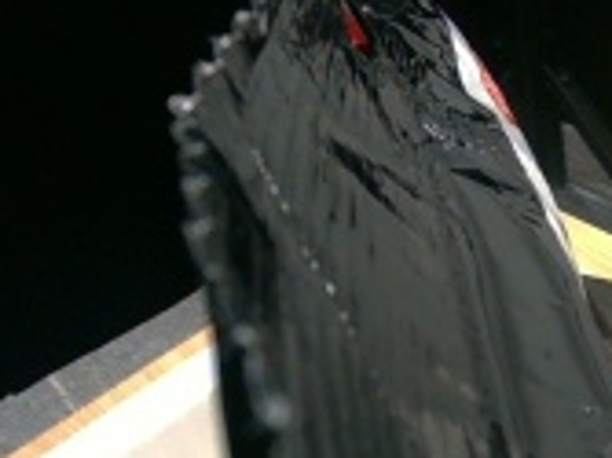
what is distance of the surface at <144, 298> to the camera

~1305 millimeters

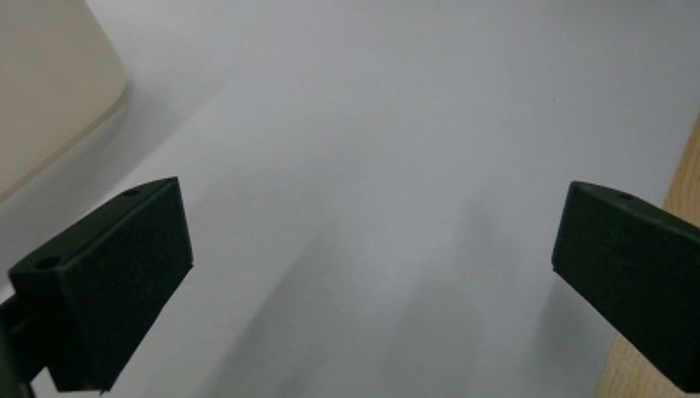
what is distance of the surface at <521, 307> to the camera

~118 millimeters

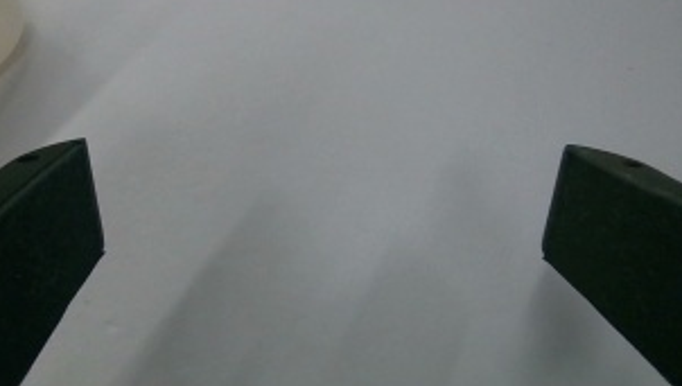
what is distance of the surface at <319, 323> to the camera

~120 millimeters

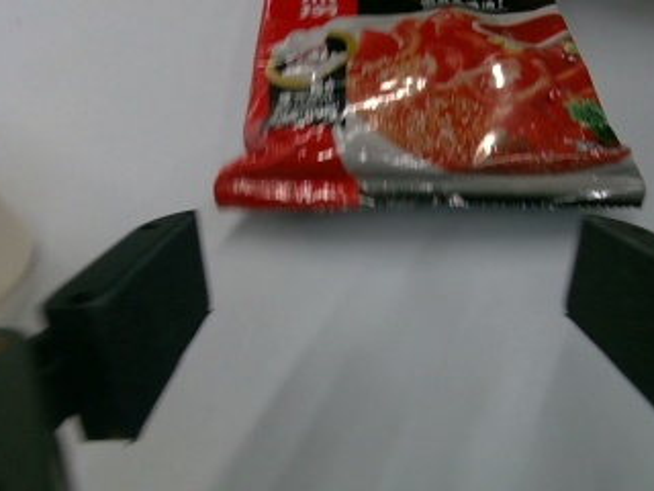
what is distance of the surface at <25, 86> to the camera

~236 millimeters

